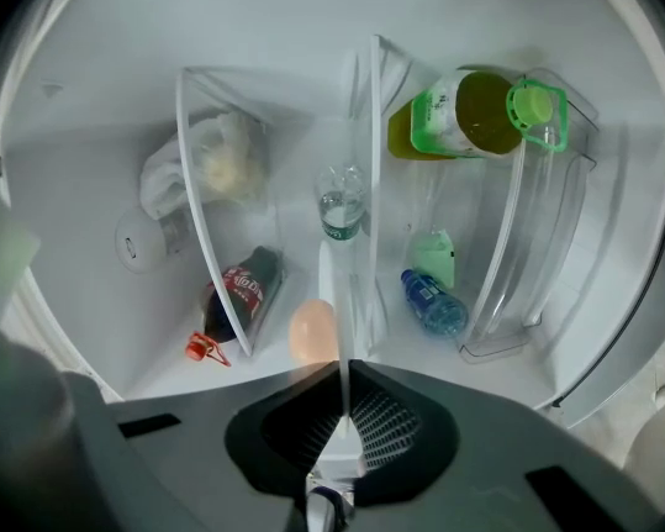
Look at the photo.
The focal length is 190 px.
| closer: point 328,124 or point 315,280 | Point 328,124. |
| camera range to point 263,224 | 47 cm. |
| deeper of point 375,138 and point 297,115 | Point 297,115. |
| deeper object, point 215,127 vs point 400,130 | Point 400,130. |
| line length point 328,124 to point 215,127 | 24 cm. |
| point 263,224 / point 297,115 distance | 27 cm. |
| spatial distance point 315,280 to point 375,138 | 40 cm. |
